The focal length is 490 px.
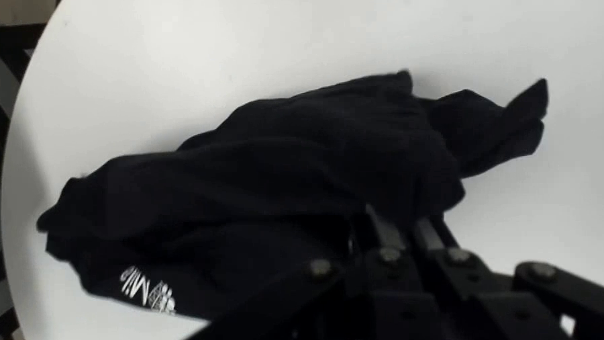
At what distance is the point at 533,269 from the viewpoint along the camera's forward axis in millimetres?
121

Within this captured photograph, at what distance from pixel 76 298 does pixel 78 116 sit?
21.9 centimetres

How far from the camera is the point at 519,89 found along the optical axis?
464 millimetres

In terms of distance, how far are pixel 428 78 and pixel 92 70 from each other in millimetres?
343

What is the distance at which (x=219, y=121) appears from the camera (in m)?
0.51

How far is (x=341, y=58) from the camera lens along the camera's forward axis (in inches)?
18.89

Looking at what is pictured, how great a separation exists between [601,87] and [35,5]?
1265mm

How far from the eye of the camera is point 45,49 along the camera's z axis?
51.8 centimetres

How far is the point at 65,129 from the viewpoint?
535 mm

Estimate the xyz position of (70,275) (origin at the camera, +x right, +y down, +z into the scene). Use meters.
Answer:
(-0.273, 0.124, 0.577)

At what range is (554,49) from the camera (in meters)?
0.45

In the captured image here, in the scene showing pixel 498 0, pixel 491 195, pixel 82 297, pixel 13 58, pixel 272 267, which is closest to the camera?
pixel 272 267

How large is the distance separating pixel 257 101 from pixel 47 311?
0.37m

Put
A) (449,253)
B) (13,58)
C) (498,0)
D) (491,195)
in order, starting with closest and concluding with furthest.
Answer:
(449,253) < (498,0) < (491,195) < (13,58)

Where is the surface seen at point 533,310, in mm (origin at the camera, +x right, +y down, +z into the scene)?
(47, 28, 100)

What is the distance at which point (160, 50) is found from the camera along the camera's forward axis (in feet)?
1.65

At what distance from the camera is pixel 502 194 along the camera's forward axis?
49.1 cm

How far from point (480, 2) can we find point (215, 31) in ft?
0.83

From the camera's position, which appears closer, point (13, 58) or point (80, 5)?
point (80, 5)

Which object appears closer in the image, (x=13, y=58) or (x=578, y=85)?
(x=578, y=85)

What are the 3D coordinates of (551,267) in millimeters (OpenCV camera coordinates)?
(62, 24, 122)

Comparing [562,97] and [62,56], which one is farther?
[62,56]

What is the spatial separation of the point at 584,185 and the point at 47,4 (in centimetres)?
124.8
